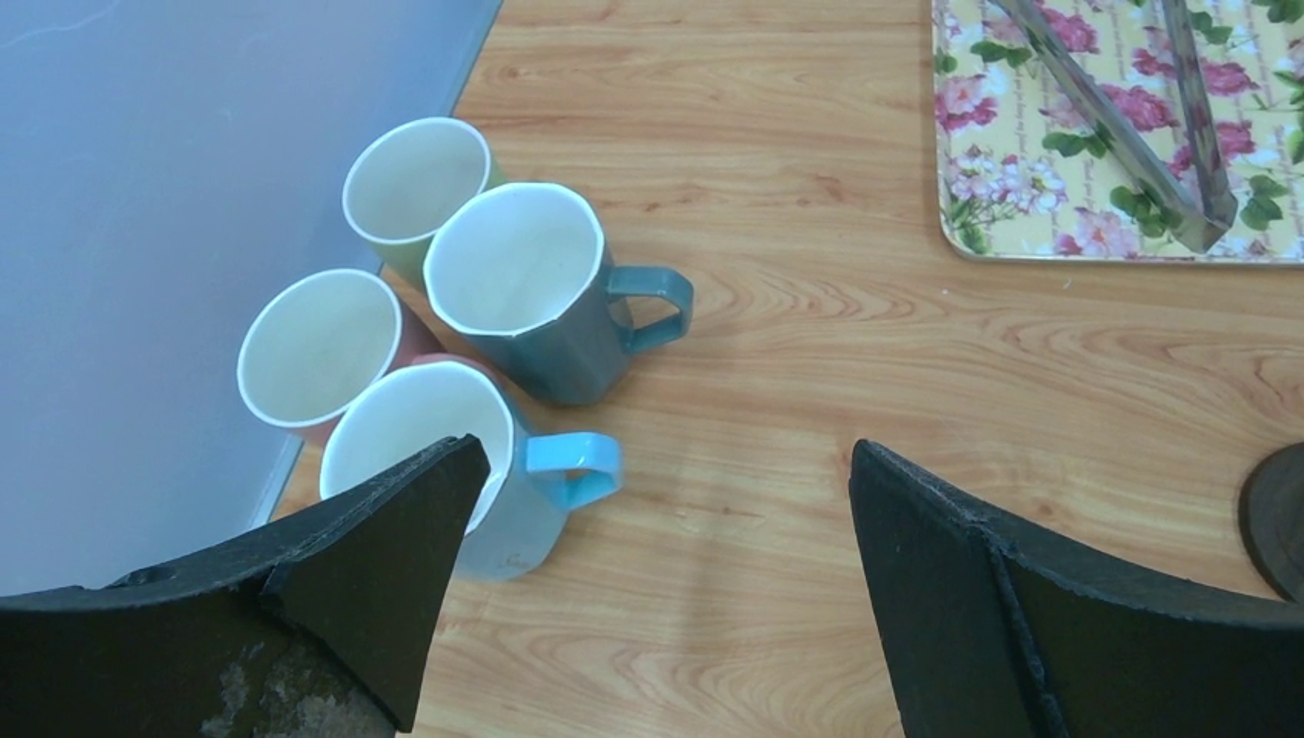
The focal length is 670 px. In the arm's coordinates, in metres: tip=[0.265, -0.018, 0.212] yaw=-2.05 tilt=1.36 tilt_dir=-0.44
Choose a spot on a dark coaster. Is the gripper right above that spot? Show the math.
Dark coaster: pixel (1274, 485)
Going straight down, the gripper lands at: (732, 592)
Gap right in the picture: about 0.249 m
Gap up in the picture: about 0.041 m
Picture right, in the arm's axes = (cos(yaw), sin(yaw)) = (cos(-2.05), sin(-2.05)) = (-0.461, -0.887)
Picture up, in the arm's axes = (-sin(yaw), cos(yaw)) = (0.887, -0.461)
Move = gap right * picture right + gap up * picture up = 0.249 * (-0.461, -0.887) + 0.041 * (0.887, -0.461) = (-0.078, -0.240) m
Goal = tip + move = (0.265, -0.018) + (-0.078, -0.240) = (0.187, -0.258) m
Length of the move = sqrt((-0.078)^2 + (-0.240)^2) = 0.252 m
Lined up (within 0.02 m)? 0.252 >= 0.02, so no
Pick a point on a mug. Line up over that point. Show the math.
Mug: pixel (528, 288)
Going straight down, the gripper lands at: (732, 592)
Gap right in the picture: about -0.098 m
Gap up in the picture: about 0.150 m
Picture right, in the arm's axes = (cos(yaw), sin(yaw)) = (cos(-2.05), sin(-2.05)) = (-0.461, -0.887)
Picture up, in the arm's axes = (-sin(yaw), cos(yaw)) = (0.887, -0.461)
Move = gap right * picture right + gap up * picture up = -0.098 * (-0.461, -0.887) + 0.150 * (0.887, -0.461) = (0.178, 0.018) m
Goal = tip + move = (0.265, -0.018) + (0.178, 0.018) = (0.443, 0.000) m
Length of the move = sqrt(0.178^2 + 0.018^2) = 0.179 m
Already lined up (within 0.02 m)? 0.179 >= 0.02, so no
